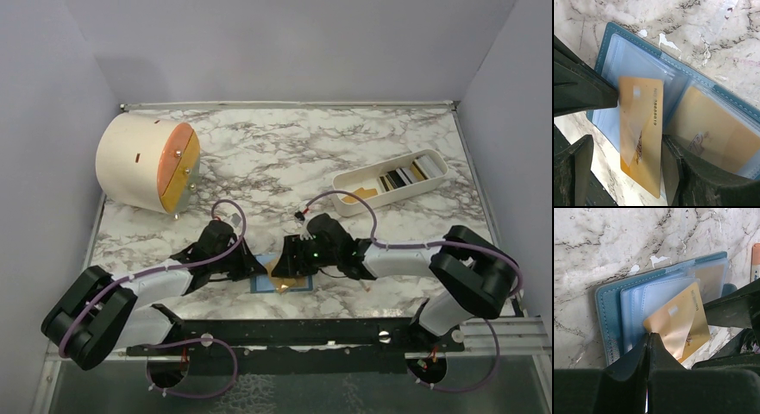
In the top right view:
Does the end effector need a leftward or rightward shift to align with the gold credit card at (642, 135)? Right
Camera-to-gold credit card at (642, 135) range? 6.0in
